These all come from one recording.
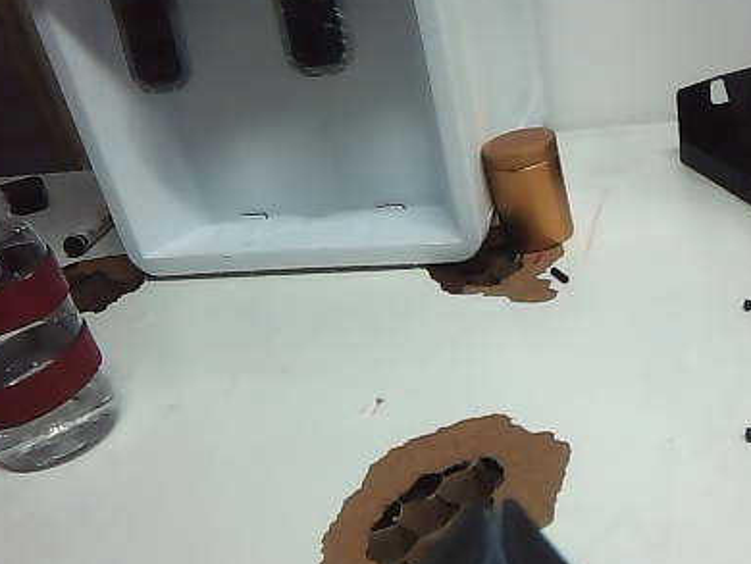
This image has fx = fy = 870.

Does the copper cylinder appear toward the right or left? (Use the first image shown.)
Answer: right
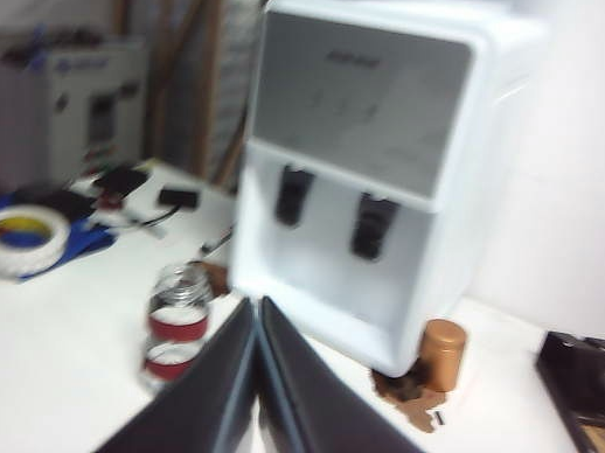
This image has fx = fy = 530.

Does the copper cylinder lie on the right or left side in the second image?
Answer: right
